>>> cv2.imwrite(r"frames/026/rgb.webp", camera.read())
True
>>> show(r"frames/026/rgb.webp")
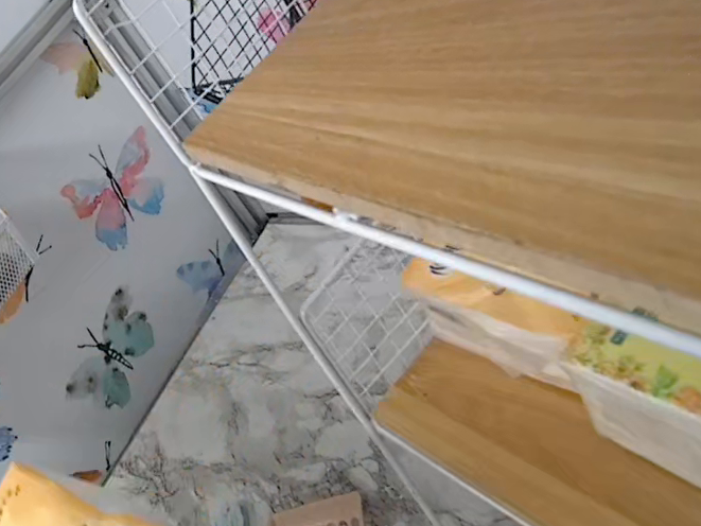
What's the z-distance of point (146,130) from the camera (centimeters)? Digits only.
89.1
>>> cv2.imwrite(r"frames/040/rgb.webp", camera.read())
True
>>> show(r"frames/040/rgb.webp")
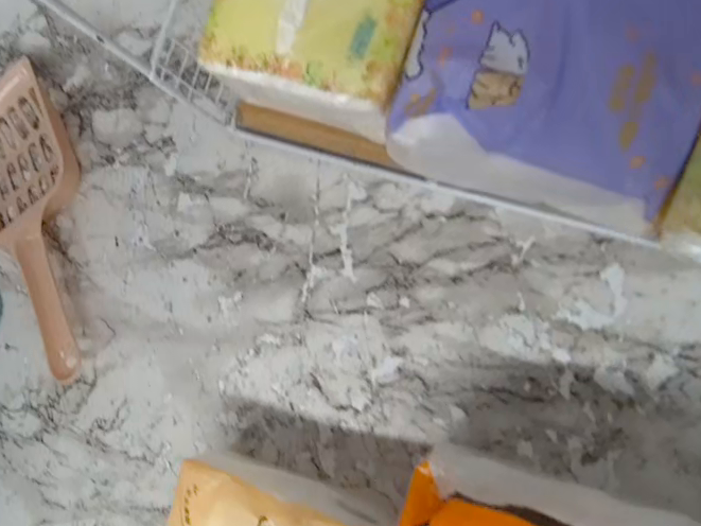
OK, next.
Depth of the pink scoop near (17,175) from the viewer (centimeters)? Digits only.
41.9
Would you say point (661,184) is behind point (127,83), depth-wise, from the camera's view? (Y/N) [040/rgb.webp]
N
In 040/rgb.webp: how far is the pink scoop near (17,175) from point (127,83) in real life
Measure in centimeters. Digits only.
9.4
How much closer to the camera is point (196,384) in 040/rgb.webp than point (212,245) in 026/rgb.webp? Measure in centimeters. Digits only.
62.1
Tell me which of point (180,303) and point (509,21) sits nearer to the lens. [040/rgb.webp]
point (509,21)
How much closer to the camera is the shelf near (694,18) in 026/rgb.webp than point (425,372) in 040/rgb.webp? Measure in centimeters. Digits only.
14.6
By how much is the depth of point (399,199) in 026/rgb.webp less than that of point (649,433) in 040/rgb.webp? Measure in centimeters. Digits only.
11.9
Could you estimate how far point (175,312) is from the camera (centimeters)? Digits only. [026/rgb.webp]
94.6
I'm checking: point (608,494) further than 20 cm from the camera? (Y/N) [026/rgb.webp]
Y
